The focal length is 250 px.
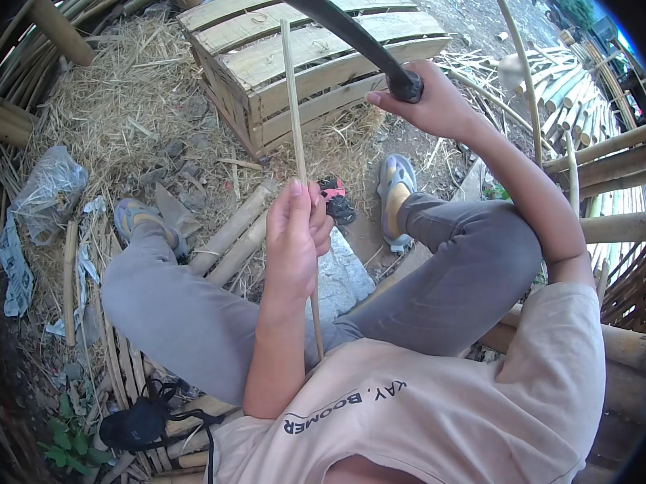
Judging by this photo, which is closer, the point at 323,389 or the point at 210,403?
the point at 323,389

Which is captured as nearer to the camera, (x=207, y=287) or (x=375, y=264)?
(x=207, y=287)

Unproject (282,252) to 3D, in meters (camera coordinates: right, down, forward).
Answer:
(-0.038, 0.010, 0.228)

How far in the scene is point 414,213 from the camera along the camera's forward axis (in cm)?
53.2

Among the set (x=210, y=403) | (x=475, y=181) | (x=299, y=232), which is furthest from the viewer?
(x=475, y=181)

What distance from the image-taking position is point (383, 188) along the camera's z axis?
0.701m

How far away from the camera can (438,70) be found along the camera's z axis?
193 mm

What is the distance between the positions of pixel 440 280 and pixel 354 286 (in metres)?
0.298

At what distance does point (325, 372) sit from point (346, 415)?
0.339ft

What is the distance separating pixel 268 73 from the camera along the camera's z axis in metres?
0.336

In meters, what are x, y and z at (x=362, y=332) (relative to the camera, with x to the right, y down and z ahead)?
(0.079, 0.175, 0.457)

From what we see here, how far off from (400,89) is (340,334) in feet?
1.409

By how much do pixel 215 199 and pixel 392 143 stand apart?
1.955ft

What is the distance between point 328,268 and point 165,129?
676mm

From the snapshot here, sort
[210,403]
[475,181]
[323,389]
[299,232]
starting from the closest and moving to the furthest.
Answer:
[299,232] → [323,389] → [210,403] → [475,181]

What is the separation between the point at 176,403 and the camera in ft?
1.825

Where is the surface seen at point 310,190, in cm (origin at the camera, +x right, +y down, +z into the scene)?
(-1.2, -5.2, 24.7)

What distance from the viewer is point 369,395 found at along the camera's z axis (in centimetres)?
22.9

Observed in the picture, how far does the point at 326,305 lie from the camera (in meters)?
0.578

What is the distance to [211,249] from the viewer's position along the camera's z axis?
593 millimetres

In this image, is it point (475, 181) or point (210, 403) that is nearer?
point (210, 403)

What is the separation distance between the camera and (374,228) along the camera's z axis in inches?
28.36

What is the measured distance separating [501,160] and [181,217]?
0.711 meters
